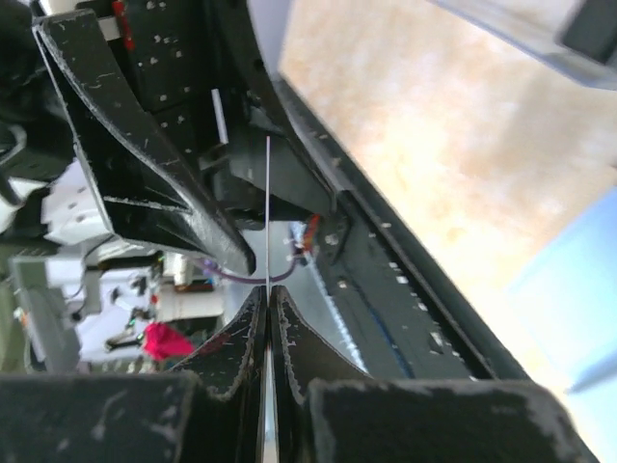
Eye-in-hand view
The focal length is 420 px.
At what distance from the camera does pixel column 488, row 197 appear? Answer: approx. 11.8 inches
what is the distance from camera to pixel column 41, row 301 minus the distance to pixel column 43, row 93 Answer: approx. 19.9 inches
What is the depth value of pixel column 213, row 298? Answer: approx. 40.0 inches
